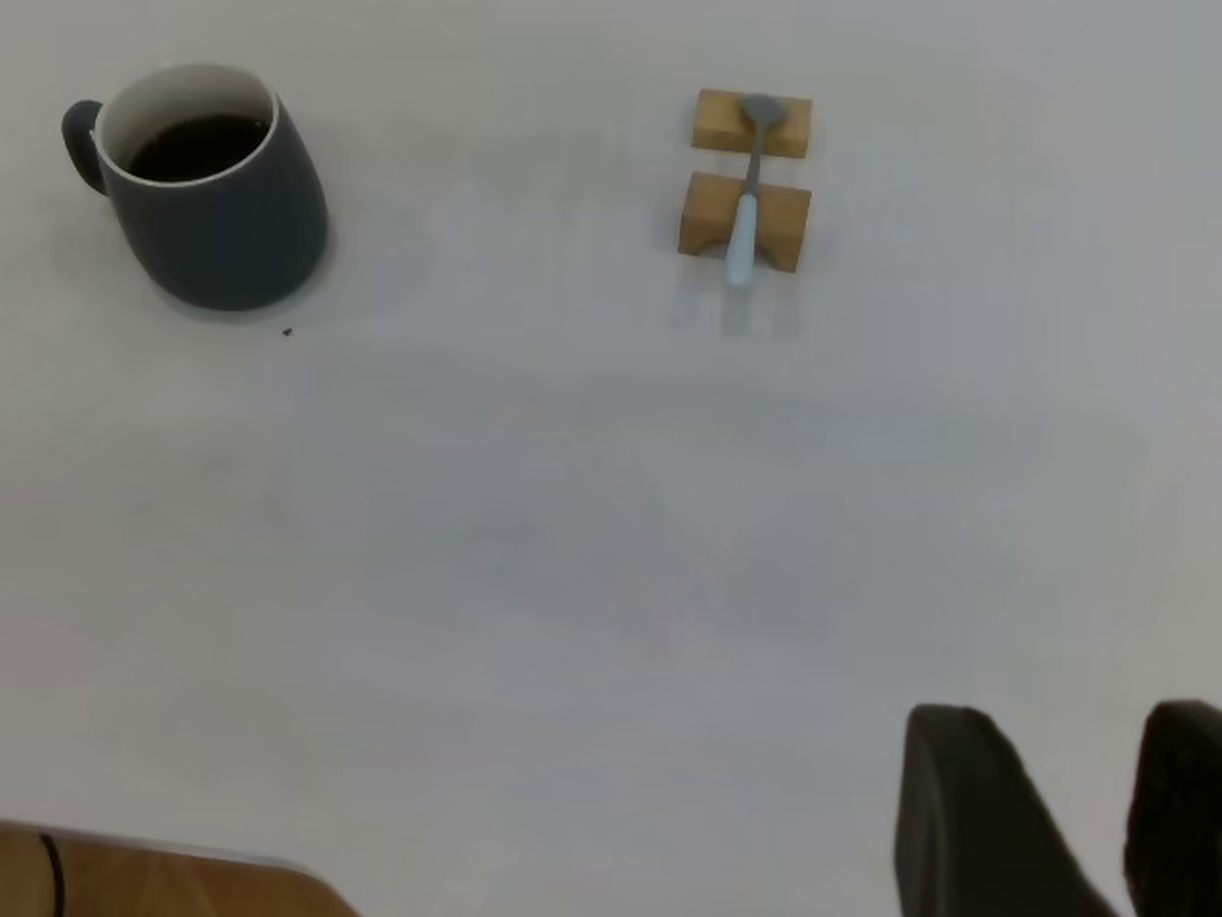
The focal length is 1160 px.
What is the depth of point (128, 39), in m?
0.667
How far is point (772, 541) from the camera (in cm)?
51.6
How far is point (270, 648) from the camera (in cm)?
49.0
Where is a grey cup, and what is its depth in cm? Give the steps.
Position in the image: (231, 239)
Opposite edges: (122, 229), (301, 139)
Size in the image = √((301 - 122)² + (229 - 139)²) = 200 px
Physical size ≈ 9.1 cm
Distance from the camera = focal length · physical size / size in the image = 1160 · 9.1 / 200 = 52.8 cm
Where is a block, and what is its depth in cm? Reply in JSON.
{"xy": [722, 128], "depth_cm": 62.6}
